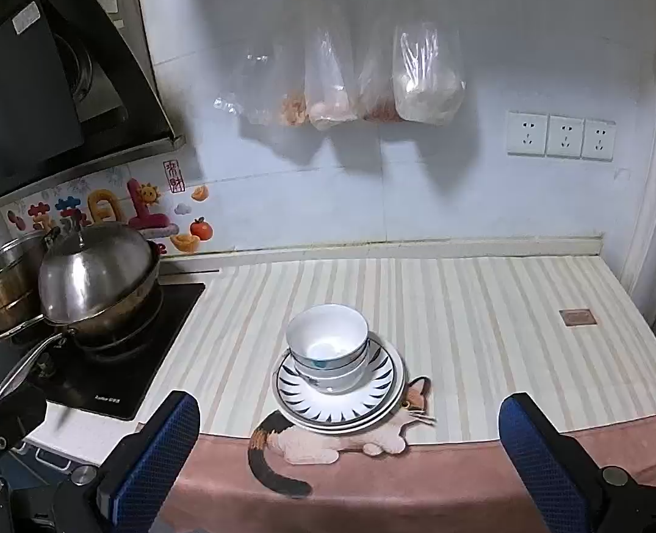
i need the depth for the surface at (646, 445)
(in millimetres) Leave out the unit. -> 369
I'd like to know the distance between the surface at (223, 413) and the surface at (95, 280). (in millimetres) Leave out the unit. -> 347
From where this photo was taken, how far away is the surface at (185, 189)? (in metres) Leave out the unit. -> 0.834
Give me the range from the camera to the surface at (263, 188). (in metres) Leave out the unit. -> 0.814
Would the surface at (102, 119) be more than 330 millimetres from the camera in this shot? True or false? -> True.
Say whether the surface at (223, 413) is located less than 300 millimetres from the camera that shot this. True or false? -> False.
